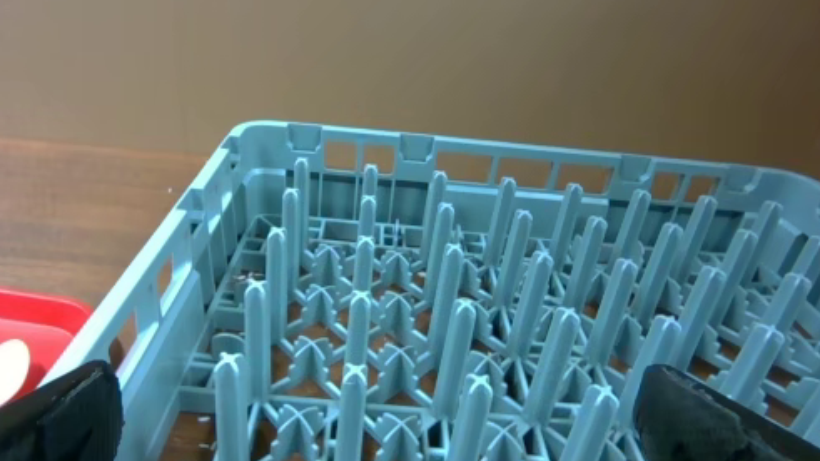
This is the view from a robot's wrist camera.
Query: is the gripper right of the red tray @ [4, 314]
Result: Yes.
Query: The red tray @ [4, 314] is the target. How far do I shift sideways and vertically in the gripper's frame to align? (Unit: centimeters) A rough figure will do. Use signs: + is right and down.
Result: [-25, 15]
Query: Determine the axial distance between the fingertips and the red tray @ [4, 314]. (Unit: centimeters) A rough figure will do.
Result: 21
